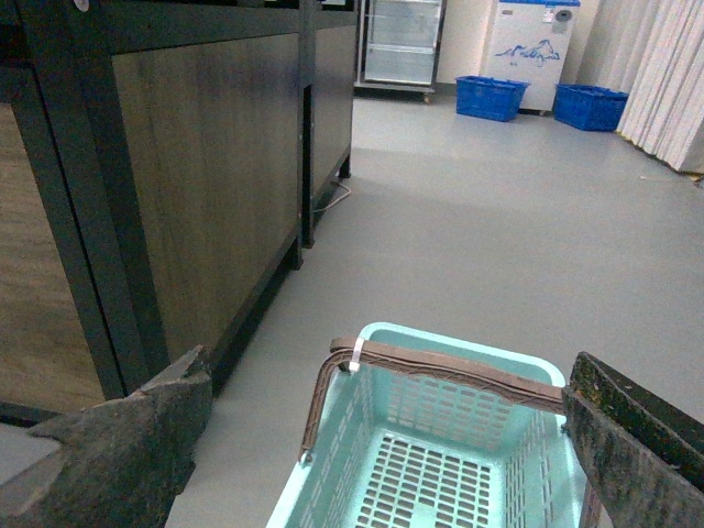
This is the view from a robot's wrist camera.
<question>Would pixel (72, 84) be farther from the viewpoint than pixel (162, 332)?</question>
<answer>no</answer>
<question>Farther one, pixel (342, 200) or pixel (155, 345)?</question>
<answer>pixel (342, 200)</answer>
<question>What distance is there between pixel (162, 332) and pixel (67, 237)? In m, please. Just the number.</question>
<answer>0.153</answer>
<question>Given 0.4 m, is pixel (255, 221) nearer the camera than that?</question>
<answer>no</answer>
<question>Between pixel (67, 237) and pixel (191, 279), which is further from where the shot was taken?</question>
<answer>pixel (191, 279)</answer>
